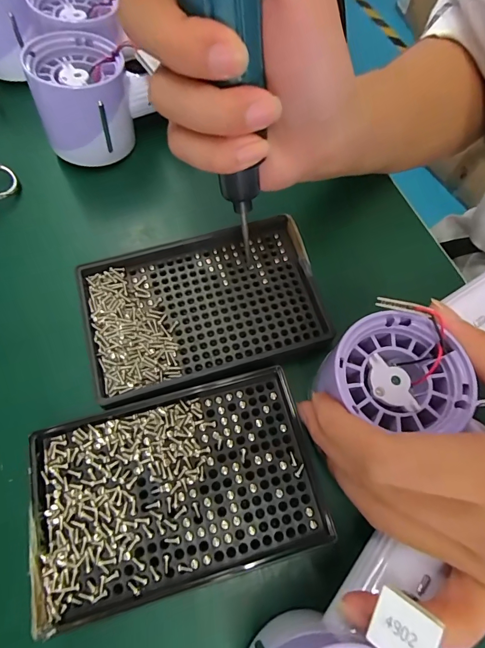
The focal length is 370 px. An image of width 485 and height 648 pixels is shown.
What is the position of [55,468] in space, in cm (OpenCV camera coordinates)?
(-9.6, 7.4, 18.9)

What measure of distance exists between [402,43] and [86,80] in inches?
73.16

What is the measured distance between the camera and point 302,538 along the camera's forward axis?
18.1 centimetres

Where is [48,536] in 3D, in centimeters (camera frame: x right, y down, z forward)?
(-9.2, 10.1, 17.5)

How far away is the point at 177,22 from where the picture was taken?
0.131 metres

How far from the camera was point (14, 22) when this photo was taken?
279 mm

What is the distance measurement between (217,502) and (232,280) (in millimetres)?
128

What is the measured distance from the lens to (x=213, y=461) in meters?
0.193

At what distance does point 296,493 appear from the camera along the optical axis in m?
0.188

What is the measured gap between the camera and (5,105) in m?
0.315

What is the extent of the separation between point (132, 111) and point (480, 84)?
0.263 m

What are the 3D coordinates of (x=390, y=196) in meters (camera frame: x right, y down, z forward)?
(0.114, -0.098, 0.284)

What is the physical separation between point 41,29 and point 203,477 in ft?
1.169

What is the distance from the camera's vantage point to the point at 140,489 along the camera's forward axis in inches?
7.36

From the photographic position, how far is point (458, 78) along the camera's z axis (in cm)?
27.0

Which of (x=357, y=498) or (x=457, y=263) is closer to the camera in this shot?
(x=357, y=498)

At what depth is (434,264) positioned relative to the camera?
26.1 centimetres

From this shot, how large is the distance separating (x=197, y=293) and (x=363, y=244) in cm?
13.4

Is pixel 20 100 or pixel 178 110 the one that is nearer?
pixel 178 110

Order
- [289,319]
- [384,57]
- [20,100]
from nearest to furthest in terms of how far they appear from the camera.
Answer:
1. [289,319]
2. [20,100]
3. [384,57]

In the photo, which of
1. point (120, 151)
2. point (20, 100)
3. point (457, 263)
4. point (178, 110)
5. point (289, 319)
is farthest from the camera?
point (457, 263)

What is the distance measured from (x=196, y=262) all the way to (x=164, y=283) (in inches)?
1.00

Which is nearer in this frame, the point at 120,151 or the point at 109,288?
the point at 109,288
